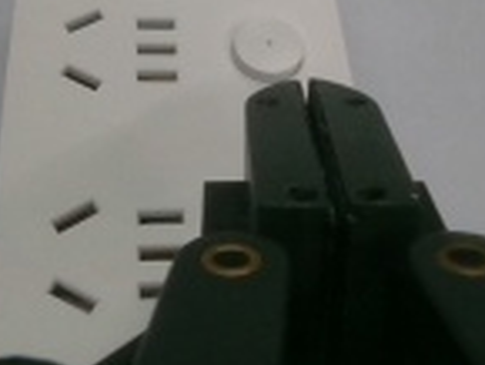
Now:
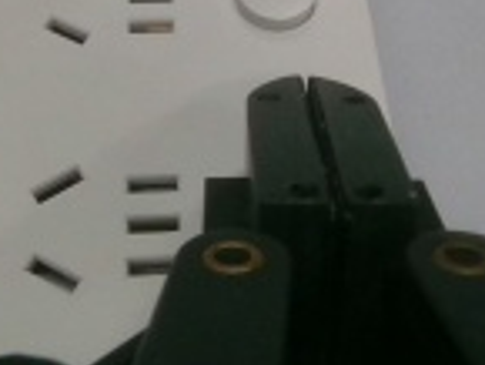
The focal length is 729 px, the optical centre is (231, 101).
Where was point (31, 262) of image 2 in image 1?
[52, 286]
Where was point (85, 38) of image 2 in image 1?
[98, 85]
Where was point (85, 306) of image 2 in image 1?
[101, 325]
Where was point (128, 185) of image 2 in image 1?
[139, 218]
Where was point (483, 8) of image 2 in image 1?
[445, 65]
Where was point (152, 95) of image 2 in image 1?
[158, 138]
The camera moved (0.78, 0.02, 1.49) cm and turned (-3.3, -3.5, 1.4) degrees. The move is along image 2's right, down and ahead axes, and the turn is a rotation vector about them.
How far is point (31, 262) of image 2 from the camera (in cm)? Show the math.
In image 1: (52, 286)
Lens distortion: small
Corrected for the turn = (52, 286) rotated by (3.3, 3.5, -1.4) degrees = (104, 244)
Shift in x = 104 - 31 = 73 px
Pixels from centre = 104 - 231 = -127 px
Depth = (focal length * move right - pixels from centre * move ahead) / shift = (729 * 0.78 - (-127) * 1.49) / 73 = (568.62 - (-189.23)) / 73 = 757.85 / 73 = 10.4 cm
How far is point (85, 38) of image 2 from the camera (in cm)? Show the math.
In image 1: (98, 85)
Lens distortion: small
Corrected for the turn = (98, 85) rotated by (3.3, 3.5, -1.4) degrees = (142, 46)
Shift in x = 142 - 85 = 57 px
Pixels from centre = 142 - 231 = -89 px
Depth = (focal length * move right - pixels from centre * move ahead) / shift = (729 * 0.78 - (-89) * 1.49) / 57 = (568.62 - (-132.61)) / 57 = 701.23 / 57 = 12.3 cm
